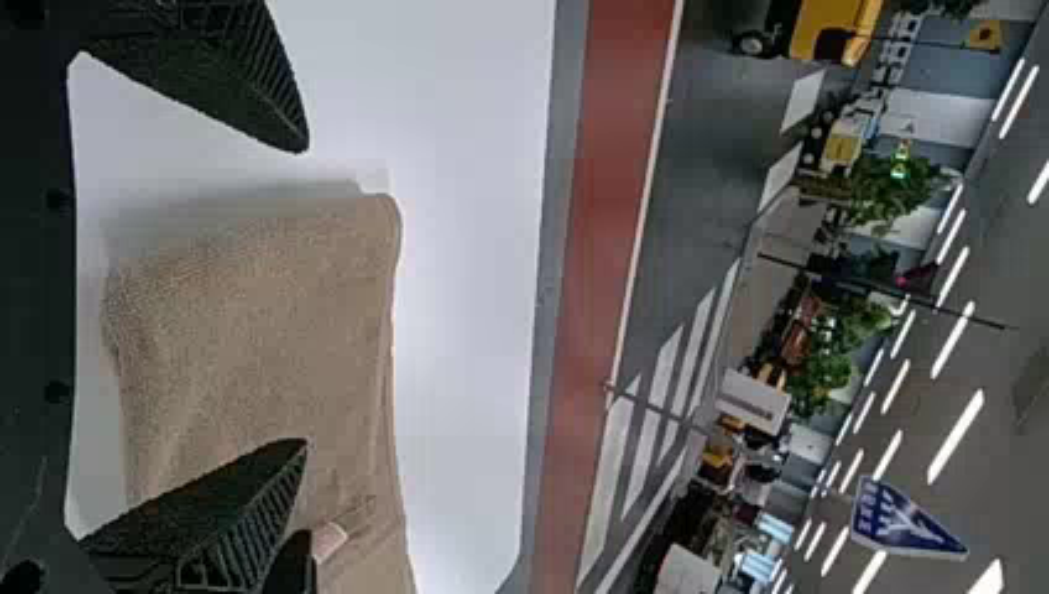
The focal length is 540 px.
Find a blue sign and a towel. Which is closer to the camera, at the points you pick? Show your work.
Blue sign: at (896, 528), depth ~ 271.1 cm
Towel: at (248, 315), depth ~ 31.0 cm
Compare the depths: 31.0 < 271.1
Closer: towel
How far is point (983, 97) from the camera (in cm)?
1158.8
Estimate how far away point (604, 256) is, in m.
2.926
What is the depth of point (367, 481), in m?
0.433
